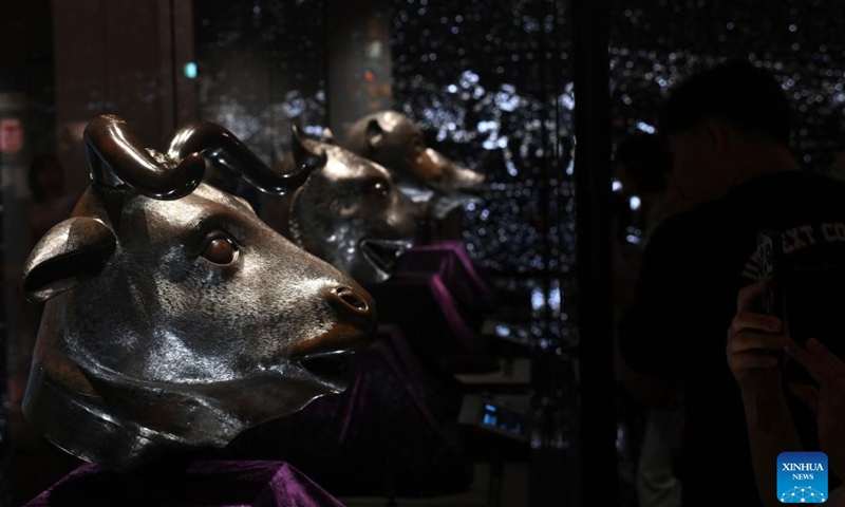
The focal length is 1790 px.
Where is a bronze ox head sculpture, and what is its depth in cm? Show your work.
Position in the image: (177, 310)
Edge pixels: (25, 294), (374, 322)
Size in pixels = √((374 - 25)² + (322 - 294)²) = 350 px
True size ≈ 40.0 cm
Distance = focal length × true size / size in pixels = 1790 × 40.0 / 350 = 204.6 cm
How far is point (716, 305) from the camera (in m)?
2.34
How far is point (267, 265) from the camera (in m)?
2.10
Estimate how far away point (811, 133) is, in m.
2.93
